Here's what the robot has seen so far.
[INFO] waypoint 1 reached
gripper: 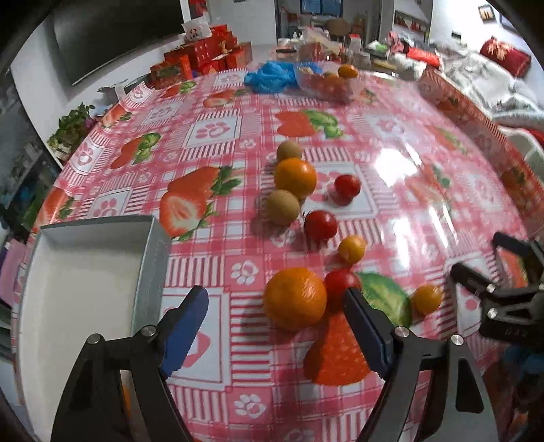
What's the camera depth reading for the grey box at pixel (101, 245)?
about 0.158 meters
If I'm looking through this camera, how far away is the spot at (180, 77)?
about 1.346 meters
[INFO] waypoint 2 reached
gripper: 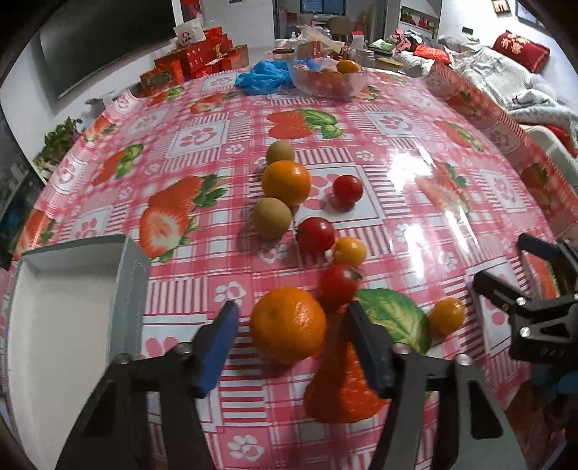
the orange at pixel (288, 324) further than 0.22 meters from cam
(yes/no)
no
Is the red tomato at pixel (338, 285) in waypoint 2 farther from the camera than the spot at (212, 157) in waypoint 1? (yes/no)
no
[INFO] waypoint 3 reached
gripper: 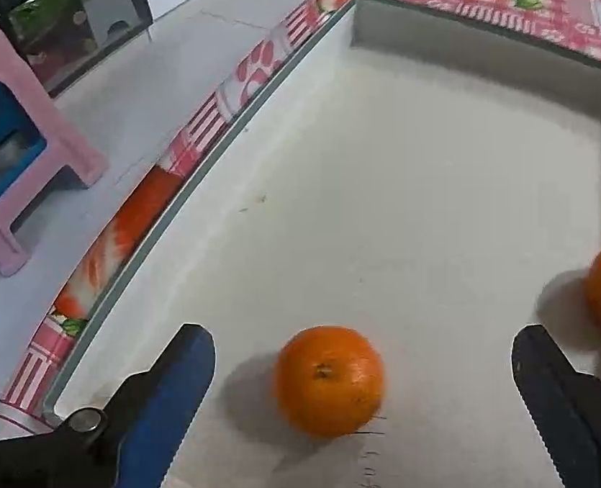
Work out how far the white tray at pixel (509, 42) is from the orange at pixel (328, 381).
about 0.230 meters
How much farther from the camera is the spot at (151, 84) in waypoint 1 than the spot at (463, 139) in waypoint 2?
1.117 meters
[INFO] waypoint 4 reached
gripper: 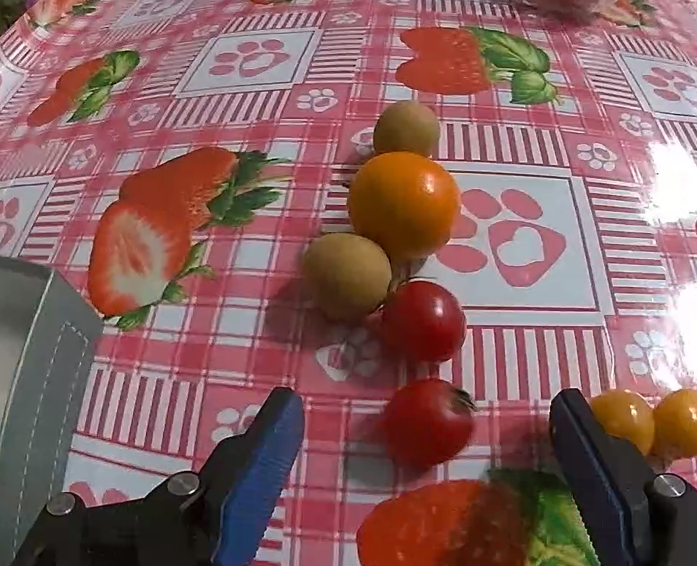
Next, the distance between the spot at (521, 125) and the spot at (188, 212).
about 0.150 meters
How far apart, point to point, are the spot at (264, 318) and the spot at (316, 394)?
about 0.031 meters
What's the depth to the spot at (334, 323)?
about 0.143 meters
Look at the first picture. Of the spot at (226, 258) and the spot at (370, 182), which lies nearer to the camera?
the spot at (226, 258)
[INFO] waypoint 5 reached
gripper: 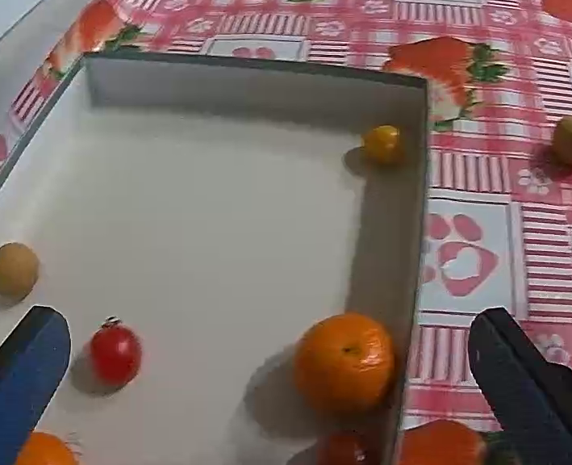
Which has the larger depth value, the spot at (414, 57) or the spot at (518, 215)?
the spot at (414, 57)
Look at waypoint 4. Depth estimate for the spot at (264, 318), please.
about 0.146 meters
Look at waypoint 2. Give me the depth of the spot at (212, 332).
about 0.083 meters
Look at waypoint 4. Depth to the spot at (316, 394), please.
about 0.131 meters
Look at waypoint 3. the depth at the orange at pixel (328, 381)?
about 0.131 meters
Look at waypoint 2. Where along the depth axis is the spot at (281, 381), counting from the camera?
about 0.106 meters
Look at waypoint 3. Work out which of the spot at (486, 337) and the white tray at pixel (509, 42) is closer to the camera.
the spot at (486, 337)
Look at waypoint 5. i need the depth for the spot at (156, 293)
about 0.226 meters
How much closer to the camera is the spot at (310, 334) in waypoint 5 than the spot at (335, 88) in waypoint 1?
0.092 meters
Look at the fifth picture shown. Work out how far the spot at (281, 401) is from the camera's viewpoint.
about 0.195 meters
